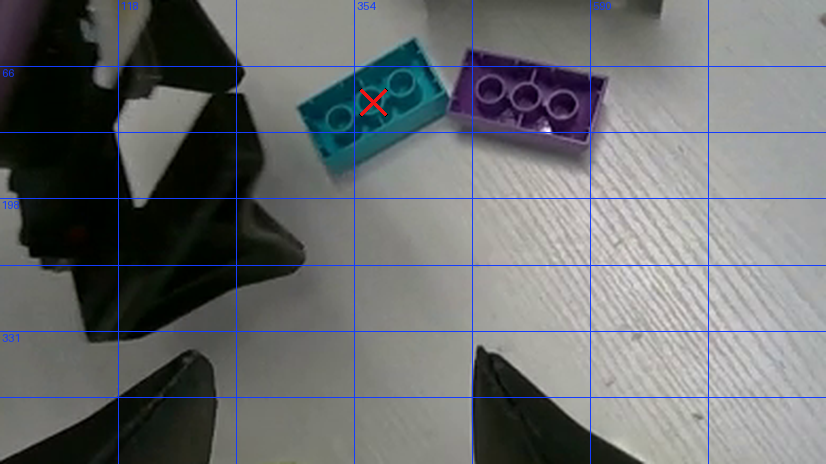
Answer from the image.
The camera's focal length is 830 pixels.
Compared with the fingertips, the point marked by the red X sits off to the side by 0.3 cm right.
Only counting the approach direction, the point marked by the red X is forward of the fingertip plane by 22.5 cm.
